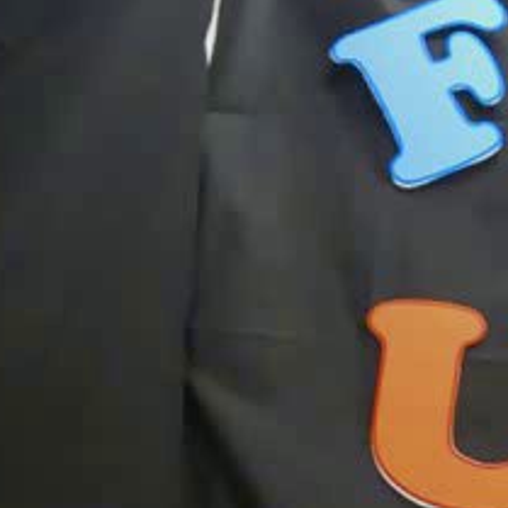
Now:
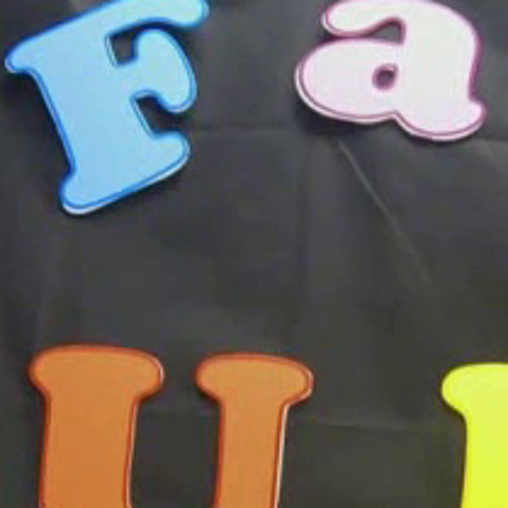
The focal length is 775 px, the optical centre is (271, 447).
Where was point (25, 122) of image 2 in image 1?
[352, 106]
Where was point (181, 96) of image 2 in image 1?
[491, 90]
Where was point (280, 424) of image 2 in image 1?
out of view
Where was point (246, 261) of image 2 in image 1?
out of view
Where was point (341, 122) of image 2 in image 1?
out of view
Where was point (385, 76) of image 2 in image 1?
out of view
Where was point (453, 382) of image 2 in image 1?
out of view
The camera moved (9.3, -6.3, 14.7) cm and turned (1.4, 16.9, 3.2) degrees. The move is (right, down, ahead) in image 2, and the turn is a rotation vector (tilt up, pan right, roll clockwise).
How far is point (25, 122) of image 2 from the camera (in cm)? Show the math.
In image 1: (352, 106)
Lens distortion: too large to triangulate
Depth by eye: about 85.7 cm
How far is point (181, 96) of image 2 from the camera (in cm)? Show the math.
In image 1: (491, 90)
Lens distortion: too large to triangulate
Depth by eye: about 82.3 cm
